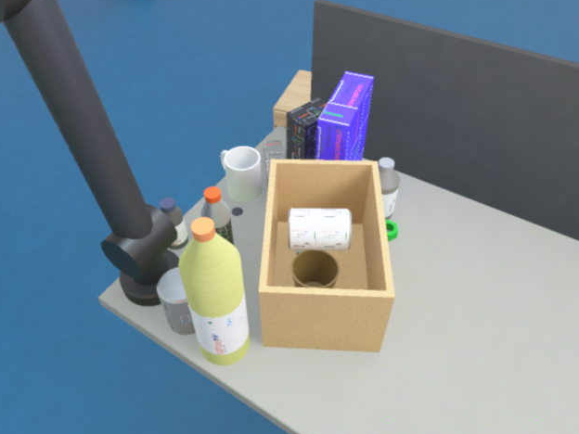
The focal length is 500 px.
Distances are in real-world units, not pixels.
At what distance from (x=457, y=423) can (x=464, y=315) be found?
0.20m

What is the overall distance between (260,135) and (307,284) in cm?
176.4

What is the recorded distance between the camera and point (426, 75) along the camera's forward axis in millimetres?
1178

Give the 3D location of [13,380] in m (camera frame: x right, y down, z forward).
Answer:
(-0.967, 0.574, 1.698)

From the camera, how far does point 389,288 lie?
746mm

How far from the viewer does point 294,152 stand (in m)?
1.11

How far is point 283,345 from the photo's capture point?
2.821 feet

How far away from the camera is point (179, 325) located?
85.3cm

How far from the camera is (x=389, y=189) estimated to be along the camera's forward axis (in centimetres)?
99.0

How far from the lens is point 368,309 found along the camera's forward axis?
0.76m

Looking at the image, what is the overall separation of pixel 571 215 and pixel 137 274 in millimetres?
1005

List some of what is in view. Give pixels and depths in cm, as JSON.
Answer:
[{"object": "box", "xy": [345, 120], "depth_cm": 91.8}, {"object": "mug", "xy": [242, 179], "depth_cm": 104.9}, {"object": "cup", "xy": [315, 270], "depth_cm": 93.1}, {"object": "can", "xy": [319, 229], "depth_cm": 85.6}]

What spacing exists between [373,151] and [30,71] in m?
0.99

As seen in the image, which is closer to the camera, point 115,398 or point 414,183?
point 414,183

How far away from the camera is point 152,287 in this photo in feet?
2.97

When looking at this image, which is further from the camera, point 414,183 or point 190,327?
point 414,183

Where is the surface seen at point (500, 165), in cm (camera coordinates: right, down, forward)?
(51.0, -12.5, 122.8)

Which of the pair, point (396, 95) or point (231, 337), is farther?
point (396, 95)
